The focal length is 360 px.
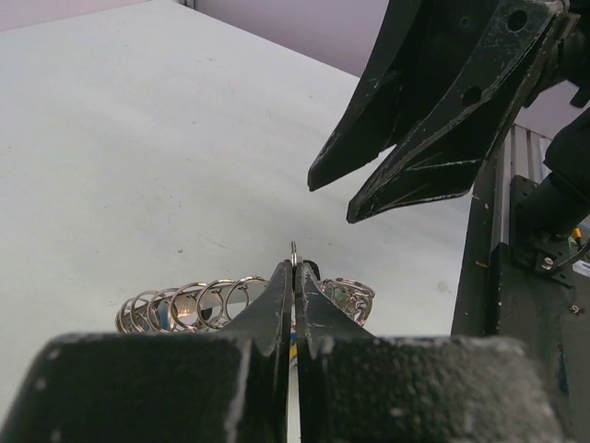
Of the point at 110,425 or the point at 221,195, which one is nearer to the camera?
the point at 110,425

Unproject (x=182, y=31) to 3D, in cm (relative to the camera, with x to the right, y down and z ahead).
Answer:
(-21.4, -35.5, 66.0)

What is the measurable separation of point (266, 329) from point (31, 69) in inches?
22.32

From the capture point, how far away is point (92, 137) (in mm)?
404

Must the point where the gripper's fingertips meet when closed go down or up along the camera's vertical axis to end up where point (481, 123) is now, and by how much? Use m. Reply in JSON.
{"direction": "up", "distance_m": 0.070}

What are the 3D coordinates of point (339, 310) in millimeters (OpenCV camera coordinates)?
(11, 22, 92)

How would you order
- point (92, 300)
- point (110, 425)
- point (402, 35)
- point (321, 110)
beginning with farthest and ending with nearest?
point (321, 110), point (92, 300), point (402, 35), point (110, 425)

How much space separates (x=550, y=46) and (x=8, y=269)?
0.377 m

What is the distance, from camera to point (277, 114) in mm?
528

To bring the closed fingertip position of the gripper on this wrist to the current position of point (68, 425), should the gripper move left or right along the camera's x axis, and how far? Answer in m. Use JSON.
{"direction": "left", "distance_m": 0.017}

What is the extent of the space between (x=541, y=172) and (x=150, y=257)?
0.605 meters

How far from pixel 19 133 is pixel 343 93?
0.470 meters

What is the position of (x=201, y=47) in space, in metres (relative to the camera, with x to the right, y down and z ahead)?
(-0.171, -0.312, 0.632)

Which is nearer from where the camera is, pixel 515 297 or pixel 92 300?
pixel 92 300

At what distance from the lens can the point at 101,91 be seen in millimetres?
471

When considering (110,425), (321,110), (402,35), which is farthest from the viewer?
(321,110)

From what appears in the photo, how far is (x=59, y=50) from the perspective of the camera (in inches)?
20.33

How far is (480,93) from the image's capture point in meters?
0.163

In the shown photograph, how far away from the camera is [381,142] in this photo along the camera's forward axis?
22.3 centimetres

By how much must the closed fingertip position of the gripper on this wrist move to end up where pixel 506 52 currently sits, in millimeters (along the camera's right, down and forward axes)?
(92, -92, 5)

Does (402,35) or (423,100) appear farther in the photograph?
(423,100)

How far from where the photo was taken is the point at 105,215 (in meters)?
0.335

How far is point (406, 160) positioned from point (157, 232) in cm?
24.5

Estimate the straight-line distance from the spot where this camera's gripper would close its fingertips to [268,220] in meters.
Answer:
0.230

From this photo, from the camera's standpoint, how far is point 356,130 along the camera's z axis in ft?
0.663

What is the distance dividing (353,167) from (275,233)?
16.2cm

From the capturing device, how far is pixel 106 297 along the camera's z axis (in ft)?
0.917
